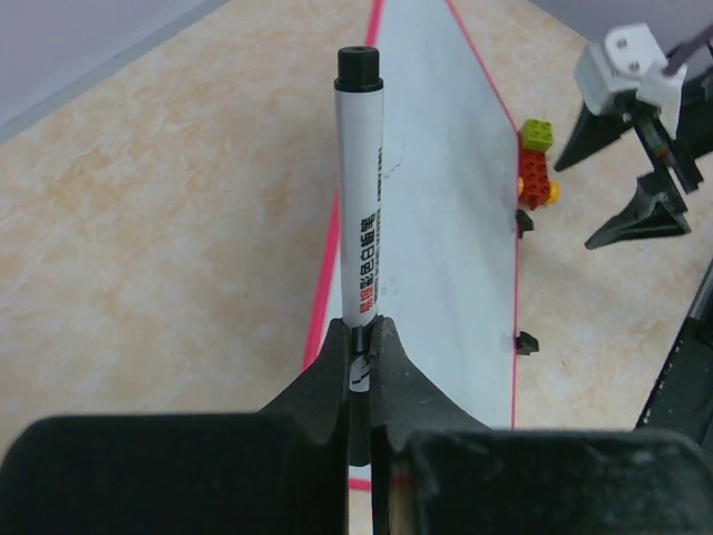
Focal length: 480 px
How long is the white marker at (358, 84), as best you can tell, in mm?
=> 71 mm.
